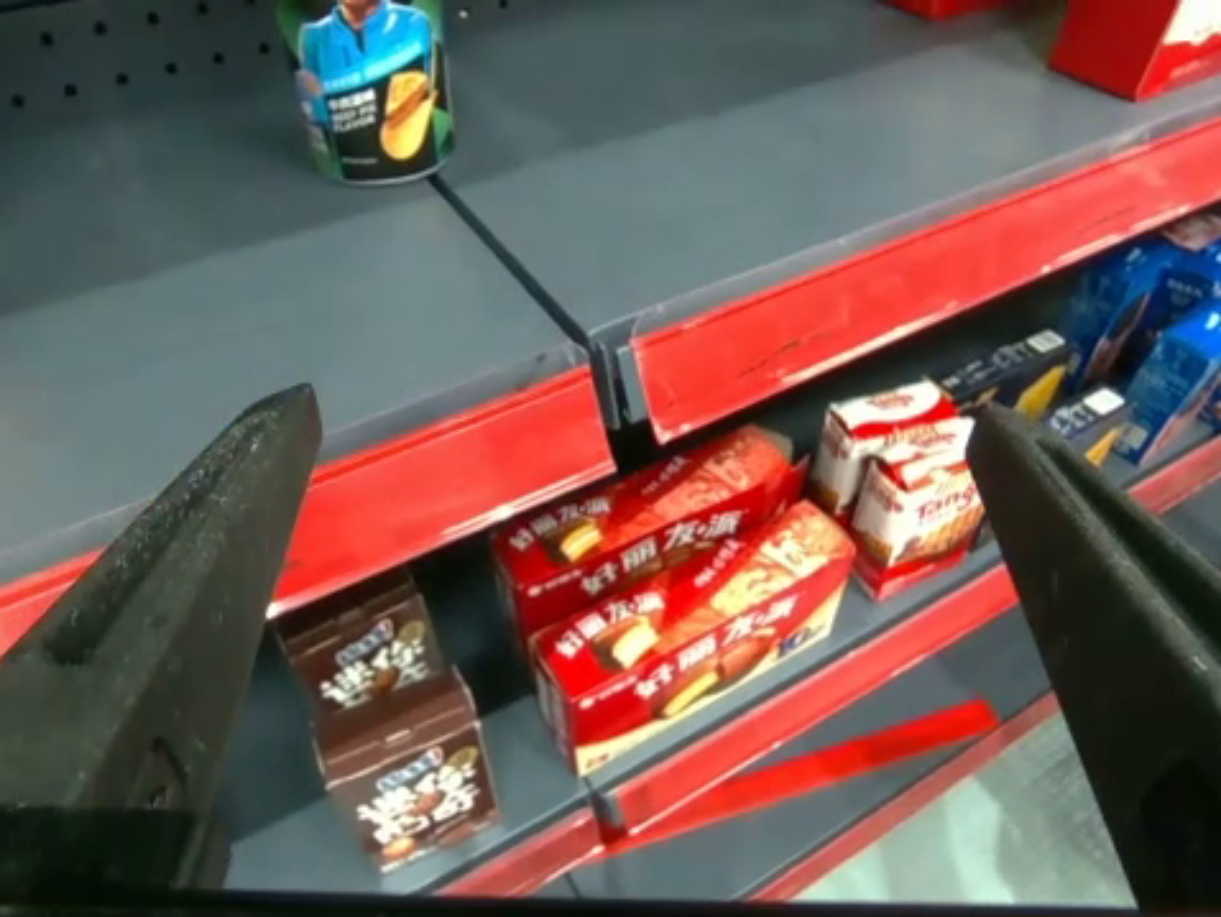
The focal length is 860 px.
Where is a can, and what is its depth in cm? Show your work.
Location: (364, 42)
Edge pixels: (299, 95), (446, 82)
Apparent size = √((446 − 299)² + (95 − 82)²) = 148 px
Physical size ≈ 6.2 cm
Depth = focal length × physical size / apparent size = 860 × 6.2 / 148 = 36.0 cm
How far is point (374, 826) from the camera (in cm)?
51.7
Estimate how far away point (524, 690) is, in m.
0.658
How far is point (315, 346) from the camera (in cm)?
30.6
